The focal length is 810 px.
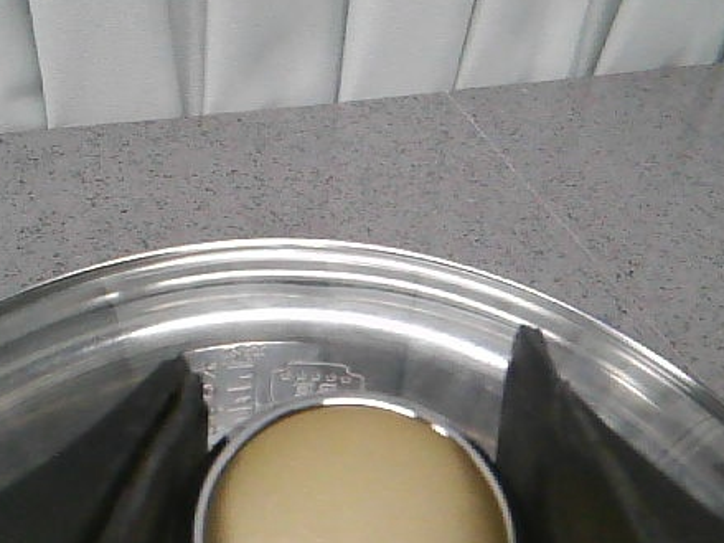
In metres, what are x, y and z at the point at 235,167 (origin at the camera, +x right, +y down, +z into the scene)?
(-0.077, -0.063, 0.492)

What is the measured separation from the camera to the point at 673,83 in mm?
651

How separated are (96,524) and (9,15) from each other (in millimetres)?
435

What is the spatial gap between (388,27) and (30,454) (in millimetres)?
425

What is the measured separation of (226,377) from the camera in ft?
0.640

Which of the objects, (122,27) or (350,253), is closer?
(350,253)

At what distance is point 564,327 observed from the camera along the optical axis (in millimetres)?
202

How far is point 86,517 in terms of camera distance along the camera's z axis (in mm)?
77

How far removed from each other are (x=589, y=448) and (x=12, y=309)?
0.139 meters

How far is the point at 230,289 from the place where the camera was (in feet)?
0.666

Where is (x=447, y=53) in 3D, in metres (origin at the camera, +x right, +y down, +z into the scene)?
(0.062, -0.156, 0.576)

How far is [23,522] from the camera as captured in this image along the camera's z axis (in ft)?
0.248

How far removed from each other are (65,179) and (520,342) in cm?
39.5

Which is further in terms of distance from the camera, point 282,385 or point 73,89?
point 73,89

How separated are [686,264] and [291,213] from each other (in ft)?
0.759

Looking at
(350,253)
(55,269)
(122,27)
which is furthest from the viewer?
(122,27)

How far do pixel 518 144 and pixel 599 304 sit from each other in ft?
0.522

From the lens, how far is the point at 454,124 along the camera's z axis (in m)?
0.562

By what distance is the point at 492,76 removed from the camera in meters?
0.610

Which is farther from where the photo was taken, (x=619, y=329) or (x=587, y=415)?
(x=619, y=329)

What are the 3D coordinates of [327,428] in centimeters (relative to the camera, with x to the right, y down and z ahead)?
(-0.5, 2.1, 10.8)

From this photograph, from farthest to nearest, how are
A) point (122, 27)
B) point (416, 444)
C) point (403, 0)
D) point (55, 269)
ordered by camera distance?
point (403, 0) > point (122, 27) > point (55, 269) > point (416, 444)

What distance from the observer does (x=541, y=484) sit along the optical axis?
103 mm
